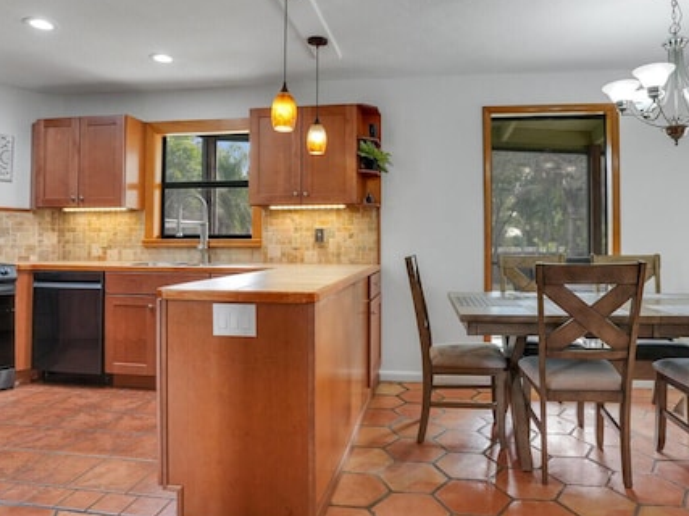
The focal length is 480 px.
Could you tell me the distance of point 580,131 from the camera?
4.07 meters

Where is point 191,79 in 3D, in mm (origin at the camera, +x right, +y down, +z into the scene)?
(-1257, -1479, 3983)

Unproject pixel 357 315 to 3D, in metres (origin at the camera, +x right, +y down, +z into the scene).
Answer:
(0.08, 0.33, 2.87)

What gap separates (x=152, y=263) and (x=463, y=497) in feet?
10.1

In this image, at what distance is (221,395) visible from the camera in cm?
189

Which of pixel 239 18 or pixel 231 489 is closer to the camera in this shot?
pixel 231 489

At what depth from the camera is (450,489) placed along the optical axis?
2.18 m

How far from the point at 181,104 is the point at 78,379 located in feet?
7.92

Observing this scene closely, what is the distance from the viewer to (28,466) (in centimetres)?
249

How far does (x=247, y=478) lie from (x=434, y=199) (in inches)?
101

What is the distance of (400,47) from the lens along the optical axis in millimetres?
3229

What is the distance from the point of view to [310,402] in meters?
1.83

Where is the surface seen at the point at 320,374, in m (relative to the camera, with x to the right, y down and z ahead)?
(-0.09, 0.45, 1.93)

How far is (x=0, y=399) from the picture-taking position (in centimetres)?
356

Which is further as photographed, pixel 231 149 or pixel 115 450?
pixel 231 149

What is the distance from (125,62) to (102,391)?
245 centimetres

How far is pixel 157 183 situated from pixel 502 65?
310 cm

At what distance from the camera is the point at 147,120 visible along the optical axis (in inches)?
171

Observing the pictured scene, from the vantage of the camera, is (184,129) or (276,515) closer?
(276,515)

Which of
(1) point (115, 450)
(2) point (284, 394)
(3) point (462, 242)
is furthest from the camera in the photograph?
(3) point (462, 242)

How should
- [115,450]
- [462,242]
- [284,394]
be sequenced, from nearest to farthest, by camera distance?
[284,394], [115,450], [462,242]

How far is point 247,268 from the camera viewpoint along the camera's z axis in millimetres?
3650

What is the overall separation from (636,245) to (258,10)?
3.15 meters
